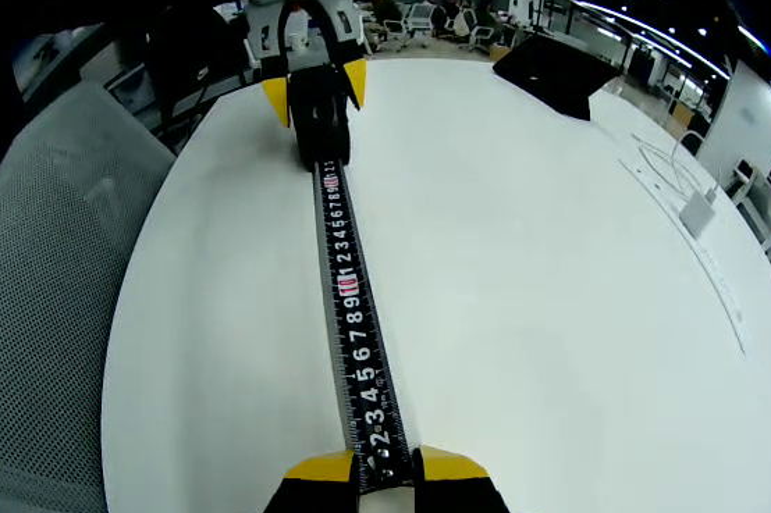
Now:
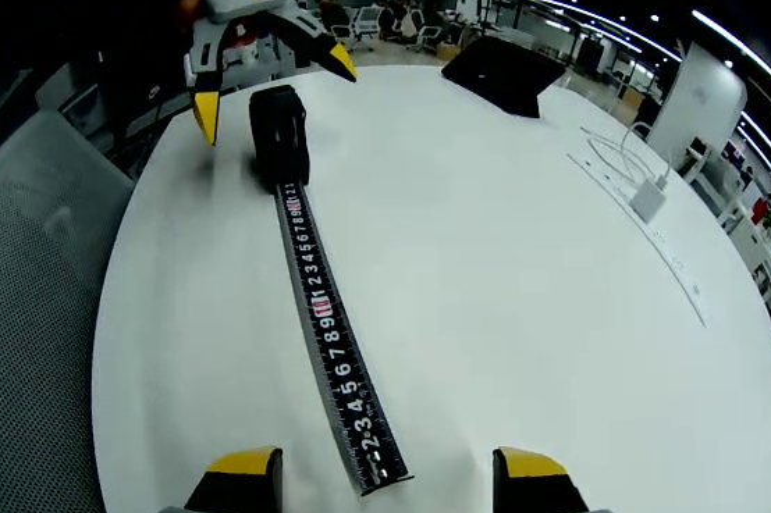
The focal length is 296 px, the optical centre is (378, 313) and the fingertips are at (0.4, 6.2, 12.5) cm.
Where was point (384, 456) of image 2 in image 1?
[392, 455]
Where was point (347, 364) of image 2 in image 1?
[366, 349]
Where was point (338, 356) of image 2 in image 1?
[359, 339]
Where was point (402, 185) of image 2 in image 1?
[447, 174]
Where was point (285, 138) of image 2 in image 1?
[324, 116]
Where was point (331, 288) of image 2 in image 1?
[360, 266]
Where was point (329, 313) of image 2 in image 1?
[354, 292]
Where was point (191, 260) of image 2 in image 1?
[223, 232]
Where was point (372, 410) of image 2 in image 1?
[386, 402]
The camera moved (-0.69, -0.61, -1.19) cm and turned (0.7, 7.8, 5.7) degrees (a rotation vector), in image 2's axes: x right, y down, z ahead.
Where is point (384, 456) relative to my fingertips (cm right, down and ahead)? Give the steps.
Match in image 1: (392, 455)
Lens distortion: small
With the camera's turn undone = (392, 455) rotated by (-0.7, -7.8, -5.7) degrees = (366, 459)
Disparity in x = 366 − 384 = -18 px
Pixels from centre = 366 − 378 = -12 px
Depth = (focal length × move right − pixels from centre × move ahead) ÷ disparity = (296 × (-0.69) − (-12) × (-1.19)) ÷ (-18) = (-204.24 − 14.28) ÷ (-18) = -218.52 ÷ (-18) = 12.1 cm
Right of the camera ≈ 0.2 cm
Down from the camera ≈ 6.4 cm
From the fingertips = (right, down, depth) − fingertips = (0.2, 6.4, 12.1) − (0.4, 6.2, 12.5) = (-0.2, 0.2, -0.4) cm
Would closing now pinch that exact spot? yes
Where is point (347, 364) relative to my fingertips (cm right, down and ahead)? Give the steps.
Match in image 1: (366, 349)
Lens distortion: small
With the camera's turn undone = (366, 349) rotated by (-0.7, -7.8, -5.7) degrees = (329, 356)
Disparity in x = 329 − 347 = -18 px
Pixels from centre = 329 − 378 = -49 px
Depth = (focal length × move right − pixels from centre × move ahead) ÷ disparity = (296 × (-0.69) − (-49) × (-1.19)) ÷ (-18) = (-204.24 − 58.31) ÷ (-18) = -262.55 ÷ (-18) = 14.6 cm
Right of the camera = (x − centre x) × depth ÷ focal length = (347 − 378) × 14.6 ÷ 296 = -1.5 cm
Down from the camera = (y − centre y) × depth ÷ focal length = (364 − 313) × 14.6 ÷ 296 = 2.5 cm
From the fingertips = (right, down, depth) − fingertips = (-1.5, 2.5, 14.6) − (0.4, 6.2, 12.5) = (-1.9, -3.7, 2.1) cm
Would closing now pinch that exact spot? no
